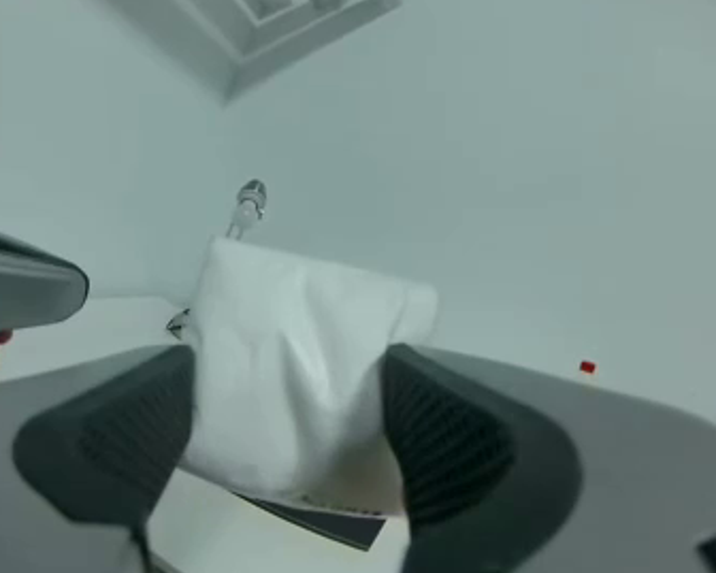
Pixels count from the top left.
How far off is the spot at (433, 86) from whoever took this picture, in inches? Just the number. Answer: 29.6
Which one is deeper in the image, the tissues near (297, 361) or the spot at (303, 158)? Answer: spot at (303, 158)
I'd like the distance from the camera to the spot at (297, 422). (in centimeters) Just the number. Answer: 10.5
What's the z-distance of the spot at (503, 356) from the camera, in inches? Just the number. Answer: 30.2
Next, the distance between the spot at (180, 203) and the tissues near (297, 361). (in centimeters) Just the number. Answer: 96.1
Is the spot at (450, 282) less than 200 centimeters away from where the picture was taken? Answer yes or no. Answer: Yes.
